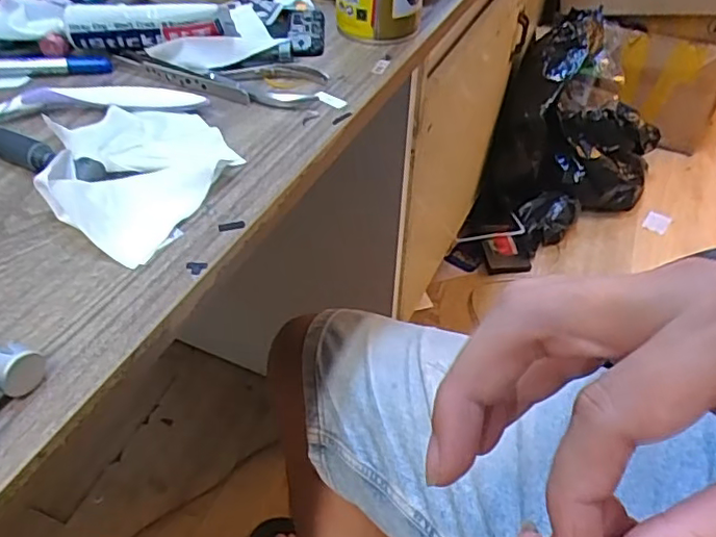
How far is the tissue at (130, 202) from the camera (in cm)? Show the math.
Edges: (49, 163), (244, 163)
True size across the line of sight ≈ 10.8 cm
Size in pixels = 244 - 49 = 195 px
Focal length ≈ 620 px
Distance from the camera = focal length × true size / size in pixels = 620 × 10.8 / 195 = 34.3 cm
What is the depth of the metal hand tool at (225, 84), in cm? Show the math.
Edges: (113, 59), (311, 105)
True size across the line of sight ≈ 13.8 cm
Size in pixels = √((311 - 113)² + (105 - 59)²) = 203 px
Distance from the camera = focal length × true size / size in pixels = 620 × 13.8 / 203 = 42.1 cm
